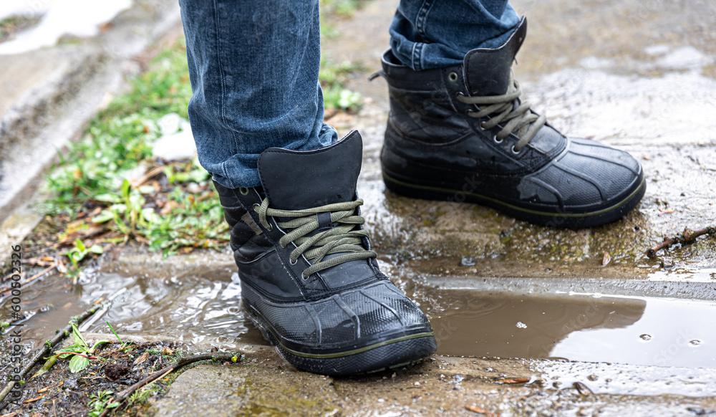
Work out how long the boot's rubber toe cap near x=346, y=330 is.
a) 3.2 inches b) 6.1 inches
b) 6.1 inches

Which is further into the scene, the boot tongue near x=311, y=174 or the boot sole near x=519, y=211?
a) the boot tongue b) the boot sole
b) the boot sole

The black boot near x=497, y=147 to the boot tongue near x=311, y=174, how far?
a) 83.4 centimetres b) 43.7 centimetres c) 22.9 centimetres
c) 22.9 centimetres

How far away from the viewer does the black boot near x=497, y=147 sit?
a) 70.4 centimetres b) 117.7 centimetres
a) 70.4 centimetres

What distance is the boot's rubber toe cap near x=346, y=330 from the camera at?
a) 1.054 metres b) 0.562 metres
b) 0.562 metres

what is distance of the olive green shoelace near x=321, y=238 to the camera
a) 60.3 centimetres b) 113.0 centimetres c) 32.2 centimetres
a) 60.3 centimetres

